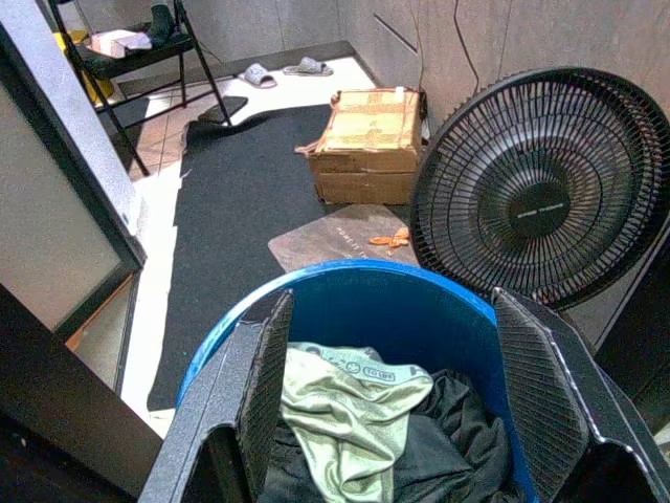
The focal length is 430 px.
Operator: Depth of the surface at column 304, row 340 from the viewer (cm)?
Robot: 48.4
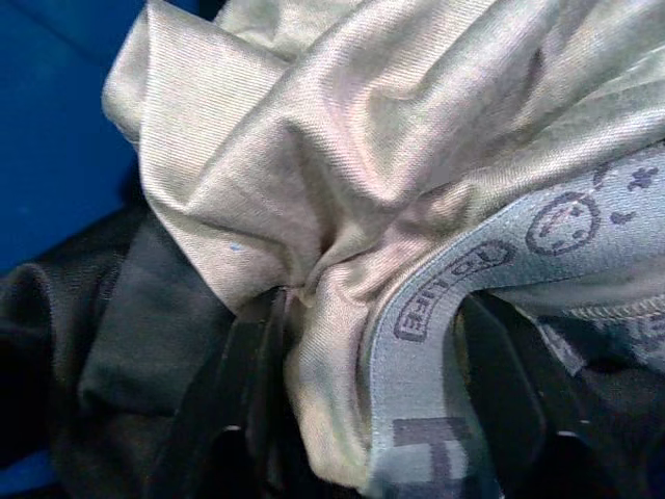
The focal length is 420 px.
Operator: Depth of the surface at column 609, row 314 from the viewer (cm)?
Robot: 9.5
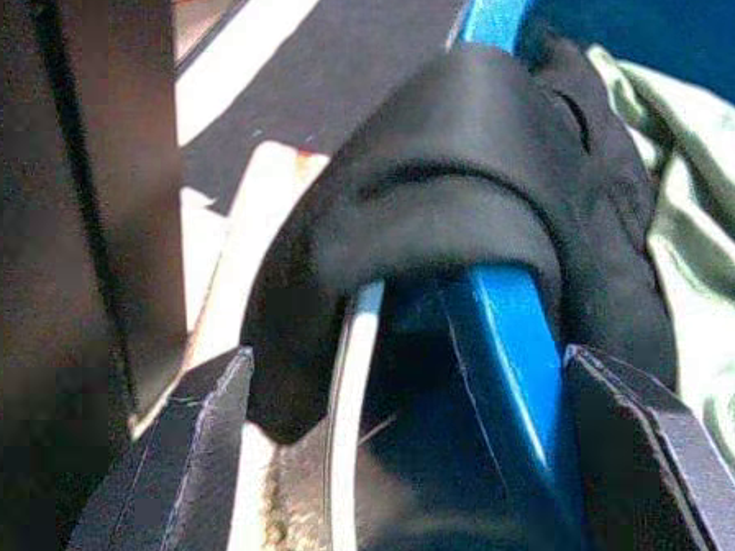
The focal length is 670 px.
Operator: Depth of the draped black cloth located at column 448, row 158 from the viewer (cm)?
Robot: 12.8
